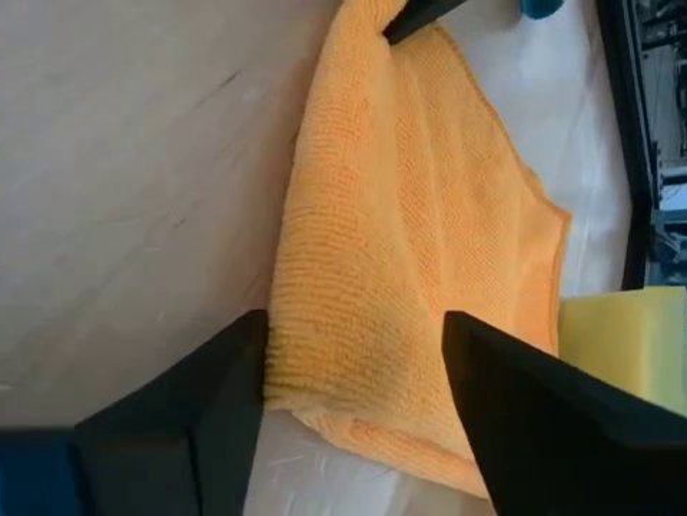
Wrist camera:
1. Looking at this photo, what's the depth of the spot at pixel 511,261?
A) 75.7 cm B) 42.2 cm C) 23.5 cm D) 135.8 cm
C) 23.5 cm
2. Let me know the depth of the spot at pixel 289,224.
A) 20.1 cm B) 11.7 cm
B) 11.7 cm
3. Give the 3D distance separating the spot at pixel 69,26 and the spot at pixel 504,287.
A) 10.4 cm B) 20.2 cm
B) 20.2 cm
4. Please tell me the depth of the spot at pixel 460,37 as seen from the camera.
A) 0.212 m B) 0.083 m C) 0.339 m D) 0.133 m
A) 0.212 m
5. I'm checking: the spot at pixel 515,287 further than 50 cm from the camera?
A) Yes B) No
B) No
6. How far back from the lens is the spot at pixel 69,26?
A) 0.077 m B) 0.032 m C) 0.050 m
A) 0.077 m
